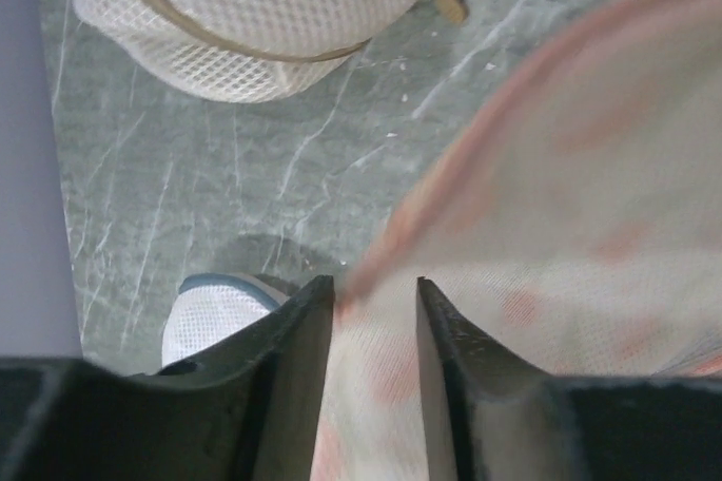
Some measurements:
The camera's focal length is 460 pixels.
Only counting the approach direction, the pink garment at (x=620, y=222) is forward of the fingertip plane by 53 mm.
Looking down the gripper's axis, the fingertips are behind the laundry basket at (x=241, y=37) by 80 mm.
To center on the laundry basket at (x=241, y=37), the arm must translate left.
